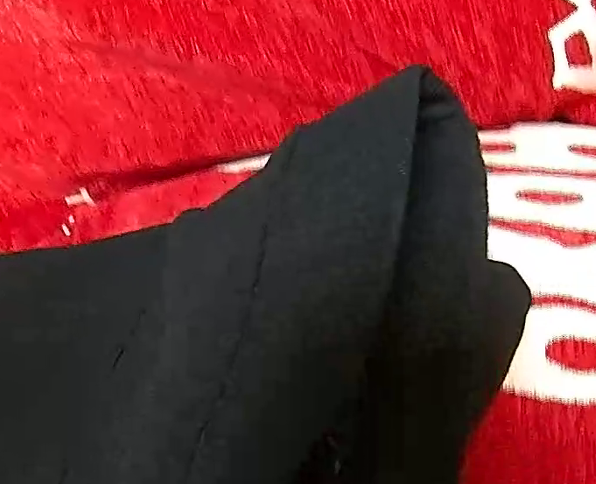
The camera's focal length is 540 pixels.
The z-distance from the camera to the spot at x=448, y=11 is 36 centimetres.
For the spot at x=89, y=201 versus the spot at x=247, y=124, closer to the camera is the spot at x=247, y=124.
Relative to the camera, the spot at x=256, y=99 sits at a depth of 43 centimetres.
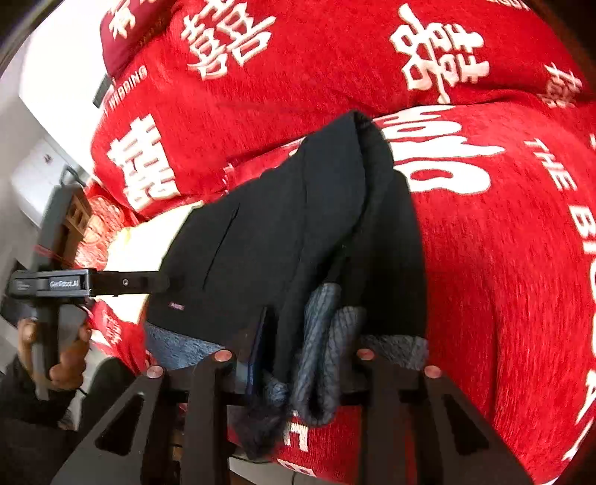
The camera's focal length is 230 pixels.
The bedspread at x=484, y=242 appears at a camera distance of 12 centimetres.
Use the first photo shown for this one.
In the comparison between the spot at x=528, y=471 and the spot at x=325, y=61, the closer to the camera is the spot at x=528, y=471.
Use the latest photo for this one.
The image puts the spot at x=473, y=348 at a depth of 9 centimetres.
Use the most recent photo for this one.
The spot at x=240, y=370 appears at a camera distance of 7 centimetres.
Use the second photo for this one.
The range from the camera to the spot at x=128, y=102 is 48 centimetres.
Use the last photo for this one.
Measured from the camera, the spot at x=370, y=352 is 8 centimetres away.
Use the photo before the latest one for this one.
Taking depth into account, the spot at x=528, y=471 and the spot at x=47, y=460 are 17 centimetres apart.
